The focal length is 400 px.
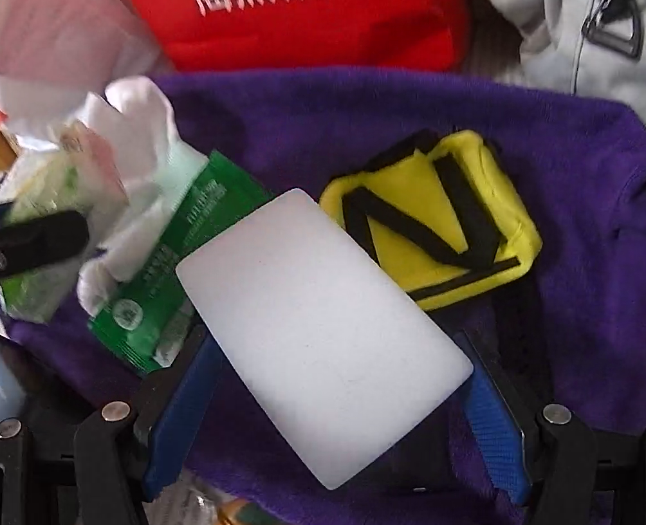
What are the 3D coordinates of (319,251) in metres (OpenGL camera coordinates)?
(-0.001, 0.003, -0.112)

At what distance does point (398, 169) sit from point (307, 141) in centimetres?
7.4

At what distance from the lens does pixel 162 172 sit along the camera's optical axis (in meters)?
0.218

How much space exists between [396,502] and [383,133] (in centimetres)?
18.6

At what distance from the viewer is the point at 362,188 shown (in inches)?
7.11

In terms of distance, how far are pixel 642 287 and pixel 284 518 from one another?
158 millimetres

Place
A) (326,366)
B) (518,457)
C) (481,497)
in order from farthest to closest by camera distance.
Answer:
(481,497) → (326,366) → (518,457)

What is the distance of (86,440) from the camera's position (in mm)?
63

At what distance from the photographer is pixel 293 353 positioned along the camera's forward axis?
0.330ft

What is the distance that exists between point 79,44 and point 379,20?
0.238m

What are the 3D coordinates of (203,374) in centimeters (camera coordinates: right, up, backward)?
(-3.2, -3.0, -10.0)

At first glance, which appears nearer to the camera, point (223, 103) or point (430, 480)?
point (430, 480)

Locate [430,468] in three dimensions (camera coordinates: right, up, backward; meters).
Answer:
(0.042, -0.083, -0.139)

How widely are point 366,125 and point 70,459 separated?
8.35 inches

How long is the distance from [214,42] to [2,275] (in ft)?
0.713

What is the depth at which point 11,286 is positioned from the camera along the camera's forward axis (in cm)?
12.6

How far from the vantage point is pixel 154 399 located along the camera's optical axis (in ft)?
0.263

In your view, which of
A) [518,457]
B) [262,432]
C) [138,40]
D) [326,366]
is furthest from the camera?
[138,40]

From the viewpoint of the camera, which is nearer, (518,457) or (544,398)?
(518,457)

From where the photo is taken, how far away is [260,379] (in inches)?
3.95

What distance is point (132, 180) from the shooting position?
21.3 centimetres

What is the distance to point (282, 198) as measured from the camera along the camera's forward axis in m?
0.123
